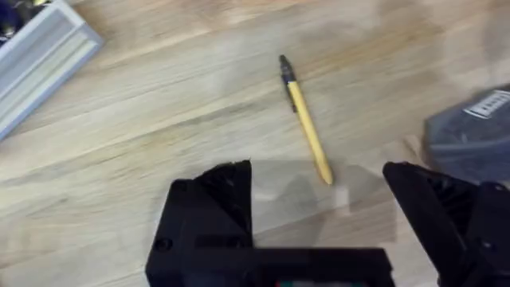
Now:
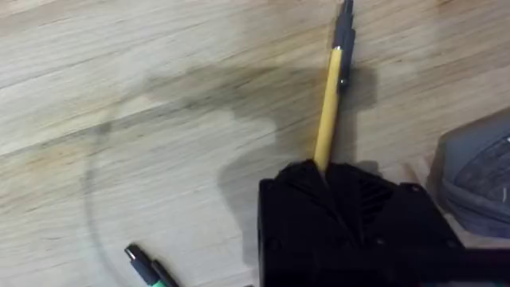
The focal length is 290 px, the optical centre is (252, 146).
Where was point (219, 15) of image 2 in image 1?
[270, 50]
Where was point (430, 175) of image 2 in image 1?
[421, 146]
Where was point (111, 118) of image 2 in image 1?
[199, 114]
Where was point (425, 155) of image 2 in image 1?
[416, 133]
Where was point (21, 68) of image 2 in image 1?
[144, 85]
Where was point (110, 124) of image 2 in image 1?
[198, 118]
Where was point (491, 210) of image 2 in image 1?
[457, 149]
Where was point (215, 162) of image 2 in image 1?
[269, 141]
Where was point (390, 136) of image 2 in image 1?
[389, 120]
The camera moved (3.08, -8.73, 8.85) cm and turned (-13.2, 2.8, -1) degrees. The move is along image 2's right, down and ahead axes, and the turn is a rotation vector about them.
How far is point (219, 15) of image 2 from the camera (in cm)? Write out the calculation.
Same point in image 1: (270, 50)
Lens distortion: small
Without the rotation = (270, 50) rotated by (13.2, -2.8, 1) degrees = (259, -31)
Disparity in y = -31 - 15 = -46 px
Pixels from centre = -31 - 146 = -177 px
Depth = (focal length · move down - pixels from centre · move ahead) / disparity = (290 · (-8.73) - (-177) · 8.85) / (-46) = (-2531.7 - (-1566.45)) / (-46) = -965.25 / (-46) = 21.0 cm
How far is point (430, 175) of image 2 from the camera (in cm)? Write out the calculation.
Same point in image 1: (421, 146)
Lens distortion: small
Without the rotation = (421, 146) rotated by (13.2, -2.8, 1) degrees = (407, 82)
Disparity in y = 82 - 175 = -93 px
Pixels from centre = 82 - 146 = -64 px
Depth = (focal length · move down - pixels from centre · move ahead) / disparity = (290 · (-8.73) - (-64) · 8.85) / (-93) = (-2531.7 - (-566.4)) / (-93) = -1965.3 / (-93) = 21.1 cm
